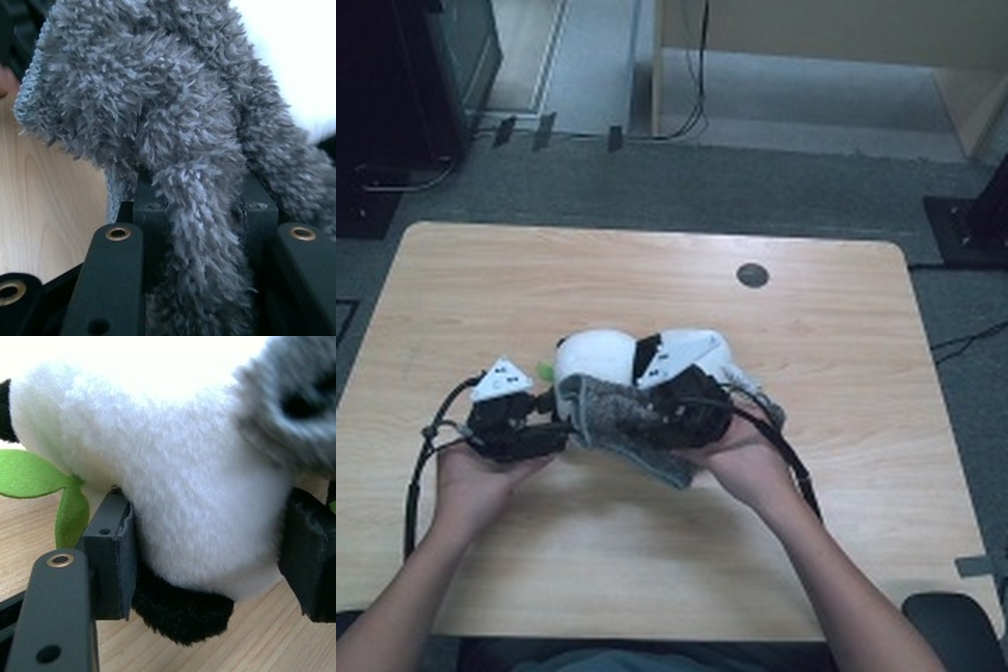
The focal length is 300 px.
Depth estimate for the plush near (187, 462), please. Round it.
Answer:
approximately 8 centimeters
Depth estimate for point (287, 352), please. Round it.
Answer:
approximately 7 centimeters
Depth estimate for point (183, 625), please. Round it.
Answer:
approximately 9 centimeters
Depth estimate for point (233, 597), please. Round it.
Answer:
approximately 9 centimeters
